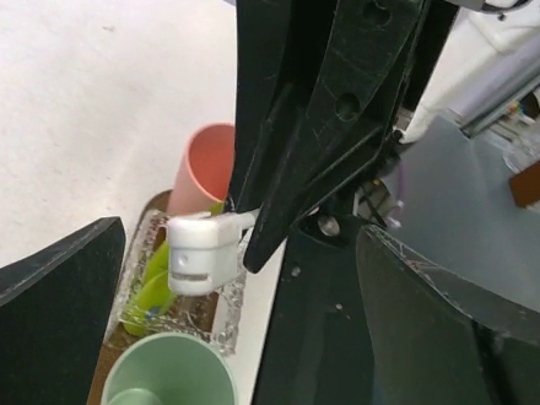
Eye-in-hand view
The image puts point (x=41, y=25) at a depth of 59.5 centimetres.
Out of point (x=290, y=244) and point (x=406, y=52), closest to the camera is point (x=406, y=52).
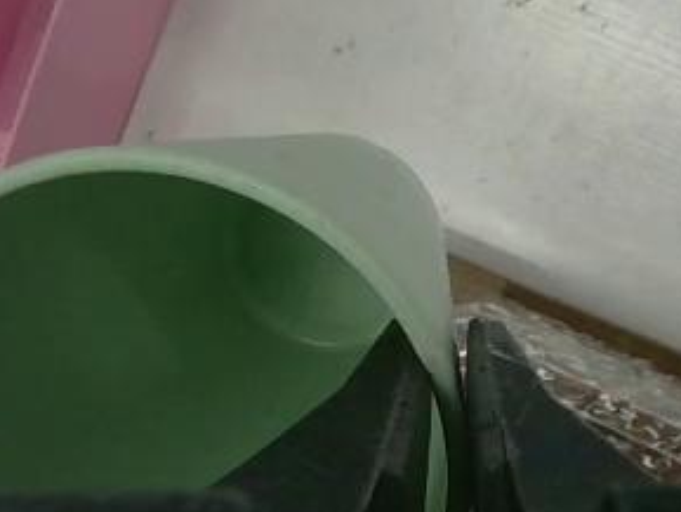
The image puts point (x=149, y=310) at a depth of 19.9 centimetres.
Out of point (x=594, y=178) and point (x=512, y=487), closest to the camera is point (x=512, y=487).
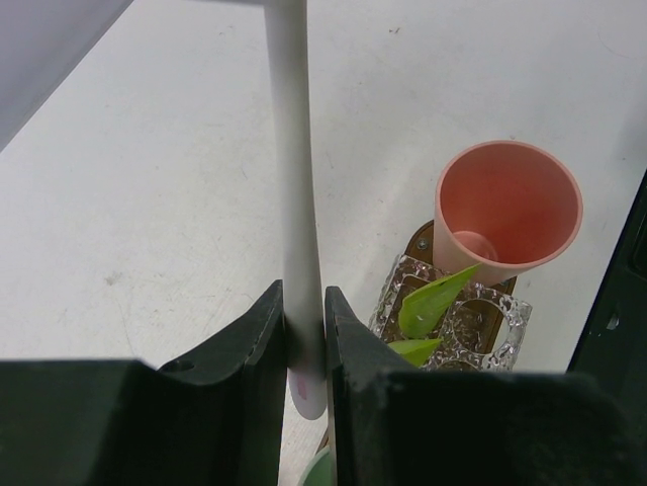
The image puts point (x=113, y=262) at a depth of 44.3 centimetres.
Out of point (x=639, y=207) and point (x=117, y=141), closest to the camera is point (x=639, y=207).
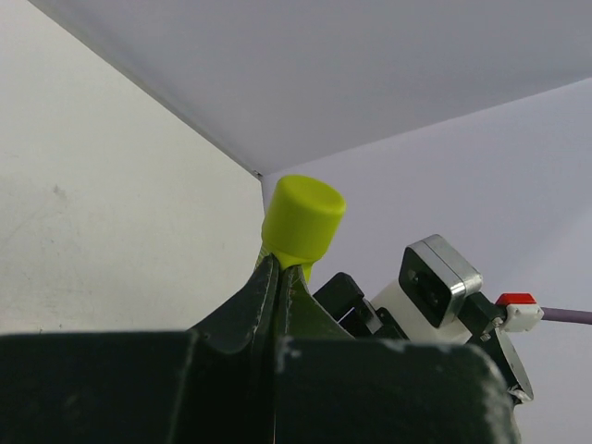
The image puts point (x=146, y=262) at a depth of 57.8 centimetres.
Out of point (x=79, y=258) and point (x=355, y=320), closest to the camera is point (x=355, y=320).
